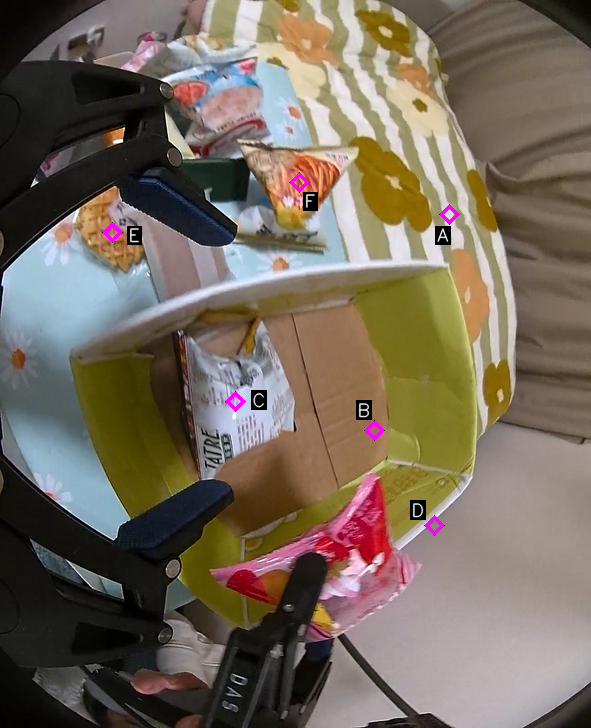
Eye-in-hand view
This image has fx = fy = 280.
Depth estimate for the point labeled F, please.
The depth of the point labeled F is 8.3 in.
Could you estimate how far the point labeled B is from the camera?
Seen from the camera, the point labeled B lies at a depth of 14.1 in.
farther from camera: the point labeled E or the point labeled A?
Of the point labeled E and the point labeled A, the camera is farther from the point labeled A.
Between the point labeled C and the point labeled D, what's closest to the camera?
The point labeled C and the point labeled D differ in depth, and the closer of them is the point labeled C.
